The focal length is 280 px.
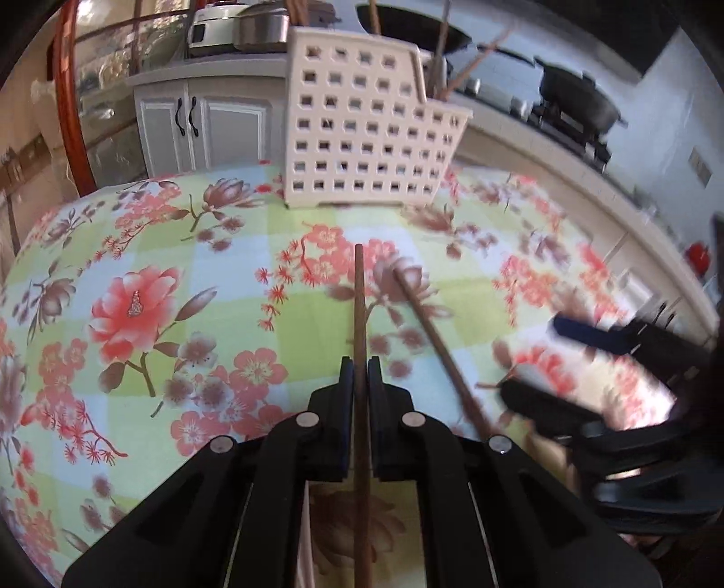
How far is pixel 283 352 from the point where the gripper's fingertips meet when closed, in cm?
4.5

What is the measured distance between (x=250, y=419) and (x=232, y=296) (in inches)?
3.05

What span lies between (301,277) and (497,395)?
14.7 cm

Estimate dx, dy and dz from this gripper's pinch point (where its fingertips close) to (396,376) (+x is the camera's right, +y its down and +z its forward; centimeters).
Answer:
(2.0, 0.9, 1.9)

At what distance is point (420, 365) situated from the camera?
0.157 meters

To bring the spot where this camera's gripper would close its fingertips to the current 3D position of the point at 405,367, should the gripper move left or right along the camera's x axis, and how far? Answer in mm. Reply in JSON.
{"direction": "right", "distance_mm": 26}

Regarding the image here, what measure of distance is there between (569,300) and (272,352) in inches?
10.87

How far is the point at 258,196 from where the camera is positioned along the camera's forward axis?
0.225 metres

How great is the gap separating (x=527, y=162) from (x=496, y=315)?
14.01 inches

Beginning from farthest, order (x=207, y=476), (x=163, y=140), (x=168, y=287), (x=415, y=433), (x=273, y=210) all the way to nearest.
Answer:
(x=163, y=140) > (x=273, y=210) > (x=168, y=287) > (x=415, y=433) > (x=207, y=476)

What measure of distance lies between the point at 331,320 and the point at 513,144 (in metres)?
0.421

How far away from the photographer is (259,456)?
0.062 metres

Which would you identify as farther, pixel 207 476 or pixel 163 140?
pixel 163 140

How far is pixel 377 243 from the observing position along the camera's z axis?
213mm

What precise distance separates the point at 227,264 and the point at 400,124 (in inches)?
6.35

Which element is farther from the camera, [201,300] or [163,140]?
[163,140]

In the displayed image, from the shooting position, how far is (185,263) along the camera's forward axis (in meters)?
0.168

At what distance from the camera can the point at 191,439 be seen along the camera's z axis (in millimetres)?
106

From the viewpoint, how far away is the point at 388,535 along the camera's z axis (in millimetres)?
96

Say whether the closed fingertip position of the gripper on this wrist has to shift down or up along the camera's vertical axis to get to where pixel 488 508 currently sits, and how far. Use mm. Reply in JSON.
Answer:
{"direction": "down", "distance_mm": 22}

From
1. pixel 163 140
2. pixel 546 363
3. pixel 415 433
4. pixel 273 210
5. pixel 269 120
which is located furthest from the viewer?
pixel 163 140

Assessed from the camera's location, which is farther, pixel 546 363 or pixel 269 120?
pixel 269 120

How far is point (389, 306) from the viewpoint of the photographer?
17.8cm

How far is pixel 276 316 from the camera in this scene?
158 mm

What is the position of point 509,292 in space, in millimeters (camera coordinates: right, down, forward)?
(126, -5, 212)

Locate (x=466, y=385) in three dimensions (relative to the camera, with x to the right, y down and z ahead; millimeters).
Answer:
(63, 53, 153)

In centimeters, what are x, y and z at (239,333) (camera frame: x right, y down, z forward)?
(-6.9, 2.0, 14.7)
